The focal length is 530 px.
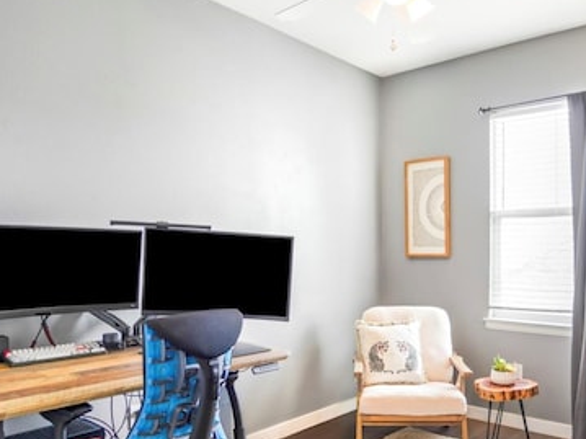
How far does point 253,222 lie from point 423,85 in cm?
188

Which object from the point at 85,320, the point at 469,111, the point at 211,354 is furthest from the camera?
the point at 469,111

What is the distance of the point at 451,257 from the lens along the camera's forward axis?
4034 millimetres

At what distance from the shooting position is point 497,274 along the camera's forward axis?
3.80m

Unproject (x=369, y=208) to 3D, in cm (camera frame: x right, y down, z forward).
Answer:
(66, -9, 446)

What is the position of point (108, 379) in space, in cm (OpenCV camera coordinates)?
(-68, 60, 207)

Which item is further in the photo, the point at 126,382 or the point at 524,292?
the point at 524,292

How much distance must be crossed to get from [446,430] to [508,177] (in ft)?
6.21

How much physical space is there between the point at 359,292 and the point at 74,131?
2446mm

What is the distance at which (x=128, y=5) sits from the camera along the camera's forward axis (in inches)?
120

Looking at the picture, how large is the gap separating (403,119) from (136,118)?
226 centimetres

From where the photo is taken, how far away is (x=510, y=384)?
3.03 m

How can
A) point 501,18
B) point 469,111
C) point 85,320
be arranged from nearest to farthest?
point 85,320 < point 501,18 < point 469,111

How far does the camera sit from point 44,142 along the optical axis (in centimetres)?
271

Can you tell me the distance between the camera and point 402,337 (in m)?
3.47

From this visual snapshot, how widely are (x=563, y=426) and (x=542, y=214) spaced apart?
147cm

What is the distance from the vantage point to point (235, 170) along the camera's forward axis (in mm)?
3497

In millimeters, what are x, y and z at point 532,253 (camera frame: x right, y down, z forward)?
(1729, 246, 3608)

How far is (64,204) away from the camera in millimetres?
2744

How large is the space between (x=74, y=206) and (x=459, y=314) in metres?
2.75

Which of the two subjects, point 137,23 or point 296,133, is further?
point 296,133

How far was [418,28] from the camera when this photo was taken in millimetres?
3581

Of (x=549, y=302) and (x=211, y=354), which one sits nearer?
(x=211, y=354)
